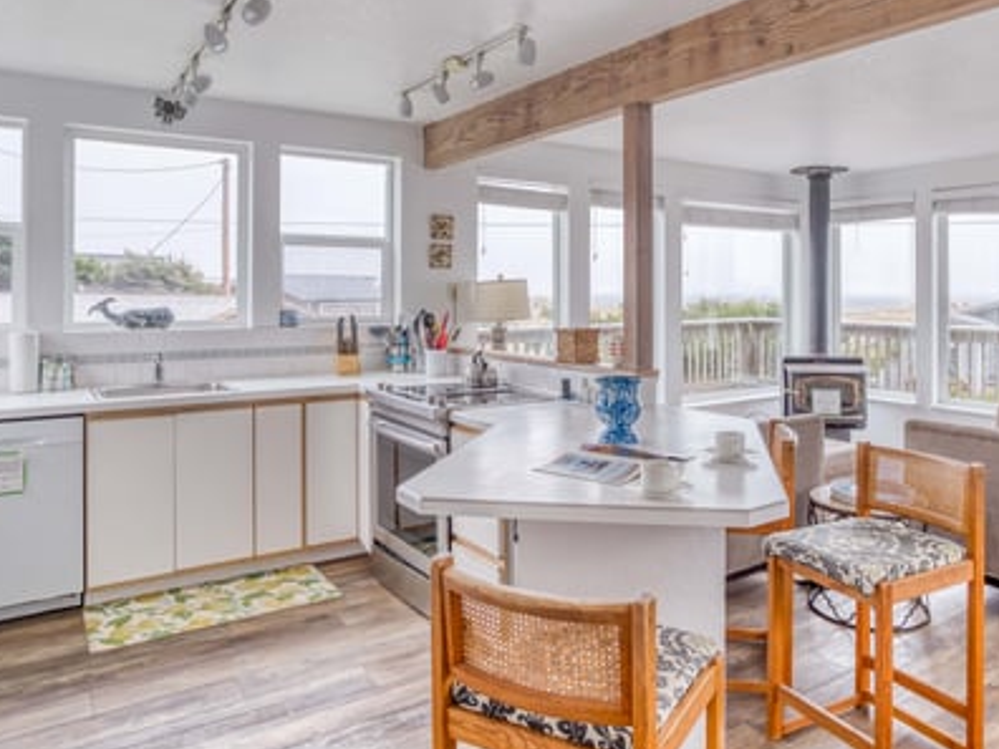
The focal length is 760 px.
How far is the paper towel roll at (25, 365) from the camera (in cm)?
354.3
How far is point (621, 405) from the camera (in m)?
2.318
